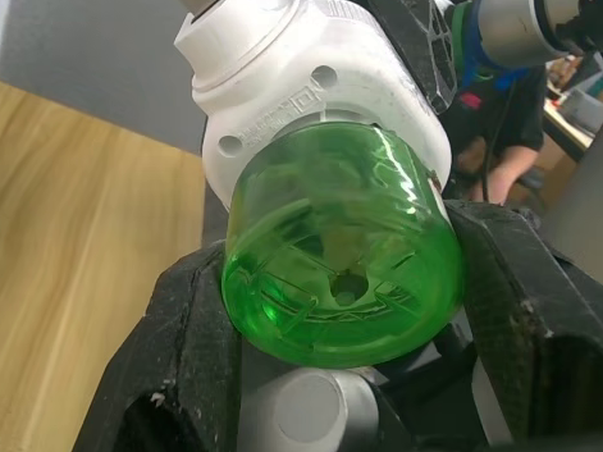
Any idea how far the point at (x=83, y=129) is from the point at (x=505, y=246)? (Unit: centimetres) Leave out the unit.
49.9
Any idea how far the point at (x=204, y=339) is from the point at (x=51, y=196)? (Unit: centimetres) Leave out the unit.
39.5
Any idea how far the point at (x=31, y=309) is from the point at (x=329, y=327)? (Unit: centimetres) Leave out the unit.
31.4
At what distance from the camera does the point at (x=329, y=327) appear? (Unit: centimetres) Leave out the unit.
9.3
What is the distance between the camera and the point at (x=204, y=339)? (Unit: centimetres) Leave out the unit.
7.6
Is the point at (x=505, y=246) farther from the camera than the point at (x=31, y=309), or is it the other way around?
point at (x=31, y=309)
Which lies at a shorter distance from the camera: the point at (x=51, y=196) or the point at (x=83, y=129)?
point at (x=51, y=196)
